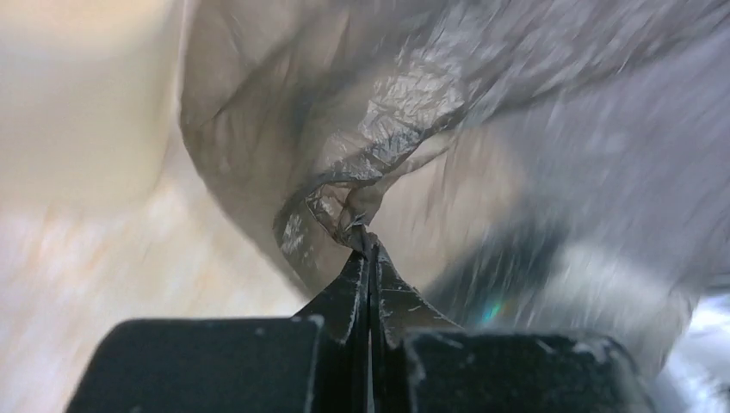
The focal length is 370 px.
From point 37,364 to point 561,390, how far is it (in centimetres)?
43.1

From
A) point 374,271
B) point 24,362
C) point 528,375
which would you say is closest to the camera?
point 528,375

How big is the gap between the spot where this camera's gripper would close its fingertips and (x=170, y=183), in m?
0.353

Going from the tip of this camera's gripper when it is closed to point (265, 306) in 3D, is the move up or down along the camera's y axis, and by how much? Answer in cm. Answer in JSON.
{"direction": "down", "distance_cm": 9.3}

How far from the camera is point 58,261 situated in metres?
0.345

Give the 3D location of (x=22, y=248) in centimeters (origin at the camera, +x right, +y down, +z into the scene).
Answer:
(-31.9, 3.8, 33.7)

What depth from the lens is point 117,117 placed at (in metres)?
0.247

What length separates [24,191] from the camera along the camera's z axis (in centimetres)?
35.2

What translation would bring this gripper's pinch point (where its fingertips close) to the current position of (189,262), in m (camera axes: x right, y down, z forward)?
(-0.194, 0.041, 0.248)

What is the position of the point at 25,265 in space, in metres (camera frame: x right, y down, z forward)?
(-0.314, 0.053, 0.334)

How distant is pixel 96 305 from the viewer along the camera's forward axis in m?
0.347

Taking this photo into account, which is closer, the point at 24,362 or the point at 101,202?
the point at 24,362

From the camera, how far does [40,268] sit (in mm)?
338

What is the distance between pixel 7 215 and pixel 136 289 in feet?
0.426

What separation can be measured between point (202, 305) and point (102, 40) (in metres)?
0.279

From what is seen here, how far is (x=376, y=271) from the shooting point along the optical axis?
0.113 metres

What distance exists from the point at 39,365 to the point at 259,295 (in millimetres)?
192

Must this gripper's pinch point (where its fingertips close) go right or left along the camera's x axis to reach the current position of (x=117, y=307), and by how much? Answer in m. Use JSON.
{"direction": "left", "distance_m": 0.244}

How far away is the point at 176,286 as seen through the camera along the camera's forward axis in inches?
15.08

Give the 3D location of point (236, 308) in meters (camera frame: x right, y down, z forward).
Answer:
(-0.146, 0.111, 0.402)

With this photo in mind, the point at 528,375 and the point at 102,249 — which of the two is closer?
the point at 528,375

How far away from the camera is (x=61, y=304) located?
0.336 meters

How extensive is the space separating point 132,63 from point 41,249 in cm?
25.0

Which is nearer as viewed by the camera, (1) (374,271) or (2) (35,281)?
(1) (374,271)

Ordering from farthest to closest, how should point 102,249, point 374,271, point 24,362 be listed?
point 102,249
point 24,362
point 374,271

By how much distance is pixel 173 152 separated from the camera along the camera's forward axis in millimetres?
430

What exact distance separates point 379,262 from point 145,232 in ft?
1.172
